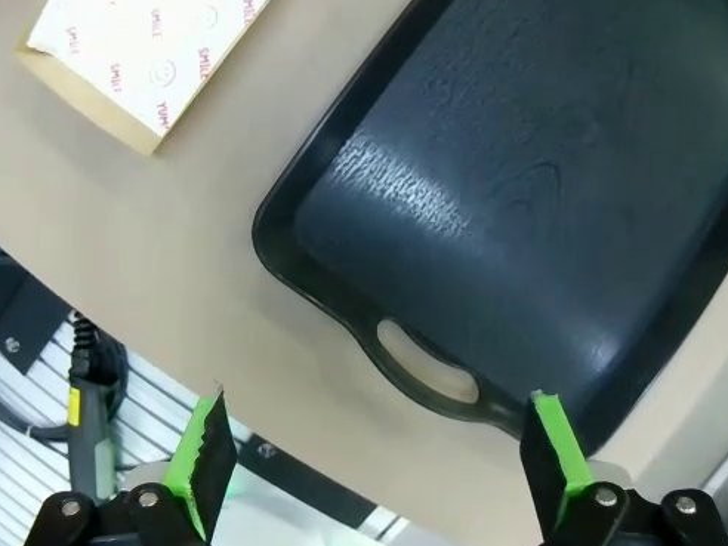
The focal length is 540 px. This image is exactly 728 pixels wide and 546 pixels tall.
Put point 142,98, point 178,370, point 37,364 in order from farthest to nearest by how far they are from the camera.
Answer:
point 37,364, point 178,370, point 142,98

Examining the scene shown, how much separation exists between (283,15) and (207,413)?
26.5 centimetres

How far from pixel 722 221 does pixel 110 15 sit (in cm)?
45.5

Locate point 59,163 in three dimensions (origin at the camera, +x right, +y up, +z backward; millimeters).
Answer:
(-203, 72, -314)

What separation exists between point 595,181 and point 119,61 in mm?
322

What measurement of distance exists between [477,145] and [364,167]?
71 mm

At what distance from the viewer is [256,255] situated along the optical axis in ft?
1.09

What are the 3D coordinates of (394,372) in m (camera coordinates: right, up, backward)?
(0.018, -0.060, -0.319)

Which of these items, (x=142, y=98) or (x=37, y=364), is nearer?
(x=142, y=98)

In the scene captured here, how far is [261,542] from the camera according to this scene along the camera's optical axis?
18.79 inches

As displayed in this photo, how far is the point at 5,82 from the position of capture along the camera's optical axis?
0.982ft

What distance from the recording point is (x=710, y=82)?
0.32m

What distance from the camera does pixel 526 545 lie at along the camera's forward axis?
0.39m

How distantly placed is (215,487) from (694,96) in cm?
38.8

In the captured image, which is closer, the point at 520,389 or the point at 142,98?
the point at 142,98

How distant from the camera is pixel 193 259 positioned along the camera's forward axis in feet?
1.09

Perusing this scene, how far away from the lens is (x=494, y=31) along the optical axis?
12.11 inches

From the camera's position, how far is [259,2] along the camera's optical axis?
0.30 m

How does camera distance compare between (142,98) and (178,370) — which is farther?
(178,370)

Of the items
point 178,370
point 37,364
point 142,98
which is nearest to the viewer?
point 142,98

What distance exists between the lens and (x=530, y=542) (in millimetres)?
393

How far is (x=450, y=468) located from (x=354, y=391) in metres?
0.10

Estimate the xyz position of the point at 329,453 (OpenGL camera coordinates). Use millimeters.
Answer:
(-25, -127, -364)
